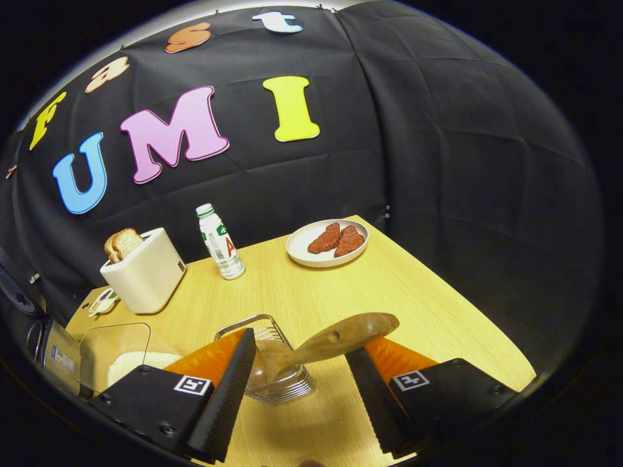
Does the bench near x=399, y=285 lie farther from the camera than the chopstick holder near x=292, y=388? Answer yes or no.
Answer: Yes.
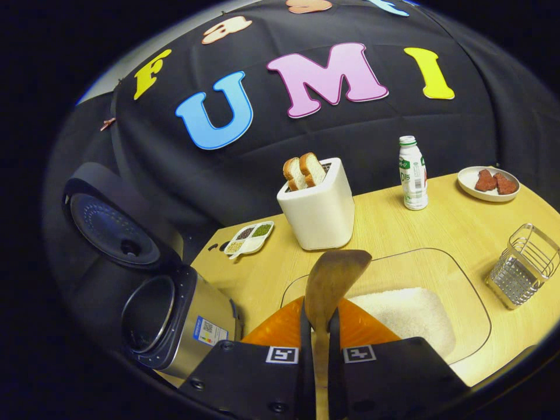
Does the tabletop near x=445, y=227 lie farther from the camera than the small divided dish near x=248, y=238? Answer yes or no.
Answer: No.
